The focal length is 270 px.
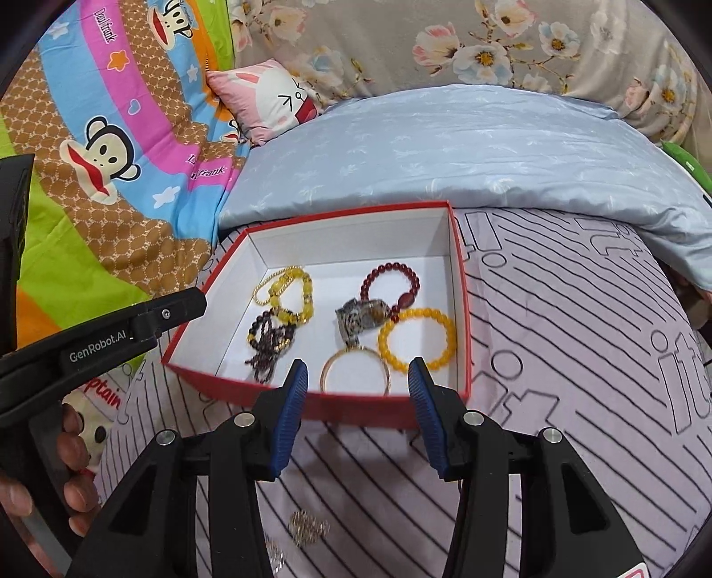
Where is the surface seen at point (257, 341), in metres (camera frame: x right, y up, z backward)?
(-0.097, -0.041, -0.253)

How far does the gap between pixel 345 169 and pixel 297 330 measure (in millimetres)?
287

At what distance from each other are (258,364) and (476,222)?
28.4 centimetres

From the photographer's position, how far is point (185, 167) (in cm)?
46.8

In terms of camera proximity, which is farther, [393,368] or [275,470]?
[393,368]

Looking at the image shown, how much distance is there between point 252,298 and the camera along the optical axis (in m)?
0.31

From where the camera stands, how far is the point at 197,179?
0.49 m

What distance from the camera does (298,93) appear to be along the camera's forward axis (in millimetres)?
784

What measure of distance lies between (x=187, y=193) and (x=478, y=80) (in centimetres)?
101.9

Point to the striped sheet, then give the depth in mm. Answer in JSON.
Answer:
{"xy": [556, 356], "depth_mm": 171}

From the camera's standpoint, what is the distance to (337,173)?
40.6cm

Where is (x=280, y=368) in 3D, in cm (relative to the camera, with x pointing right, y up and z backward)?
(-6.7, -6.0, -23.0)

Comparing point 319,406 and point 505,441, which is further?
point 319,406

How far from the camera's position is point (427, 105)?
0.67 m

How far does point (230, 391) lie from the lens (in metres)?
0.18

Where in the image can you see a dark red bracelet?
(392, 274)

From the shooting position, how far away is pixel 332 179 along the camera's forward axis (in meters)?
0.39

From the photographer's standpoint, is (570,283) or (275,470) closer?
(275,470)

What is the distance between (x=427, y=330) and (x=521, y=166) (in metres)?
0.29

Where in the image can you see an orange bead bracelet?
[418,338]

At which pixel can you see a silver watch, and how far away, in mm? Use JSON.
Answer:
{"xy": [358, 318], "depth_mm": 234}

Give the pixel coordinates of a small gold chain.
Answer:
(307, 527)

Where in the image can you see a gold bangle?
[356, 371]
